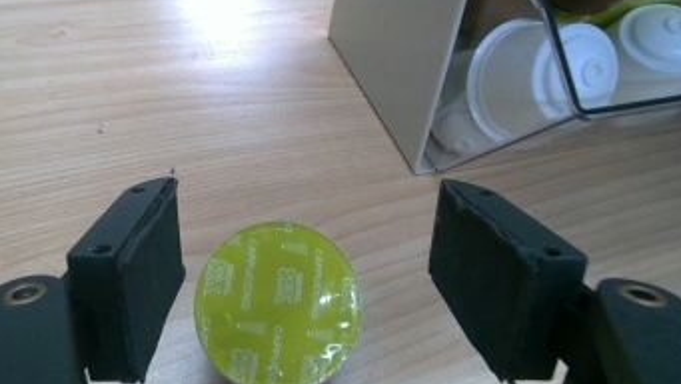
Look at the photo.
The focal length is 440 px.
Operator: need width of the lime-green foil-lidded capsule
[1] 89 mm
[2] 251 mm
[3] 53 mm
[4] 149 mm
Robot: 3
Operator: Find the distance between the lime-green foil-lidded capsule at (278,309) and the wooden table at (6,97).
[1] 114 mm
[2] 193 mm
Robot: 2
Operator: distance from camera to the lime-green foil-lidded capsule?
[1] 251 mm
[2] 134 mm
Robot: 2
